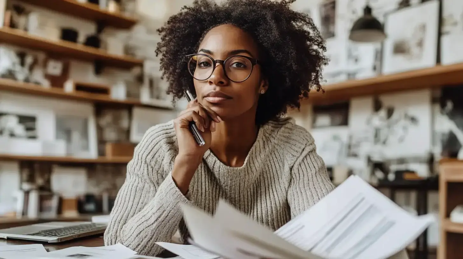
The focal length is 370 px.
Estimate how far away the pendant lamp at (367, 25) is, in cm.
206.6
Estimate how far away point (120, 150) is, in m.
2.867
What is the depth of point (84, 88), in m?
2.717
